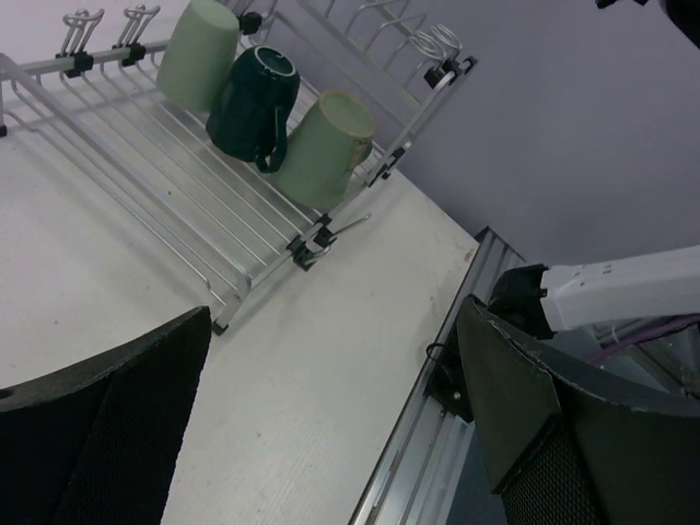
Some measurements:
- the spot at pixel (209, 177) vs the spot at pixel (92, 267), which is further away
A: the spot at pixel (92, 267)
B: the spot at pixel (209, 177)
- B
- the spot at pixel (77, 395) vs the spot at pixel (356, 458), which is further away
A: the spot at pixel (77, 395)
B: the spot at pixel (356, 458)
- B
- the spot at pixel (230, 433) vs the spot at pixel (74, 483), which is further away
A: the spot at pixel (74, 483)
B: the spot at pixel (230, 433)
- B
